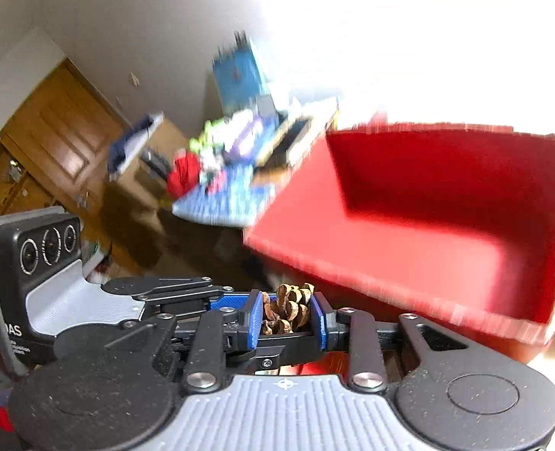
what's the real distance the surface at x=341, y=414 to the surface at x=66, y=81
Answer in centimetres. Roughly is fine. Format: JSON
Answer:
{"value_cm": 203}
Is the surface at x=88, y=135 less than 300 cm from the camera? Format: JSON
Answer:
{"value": true}
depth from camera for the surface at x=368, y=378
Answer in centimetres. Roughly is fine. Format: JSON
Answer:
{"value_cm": 6}
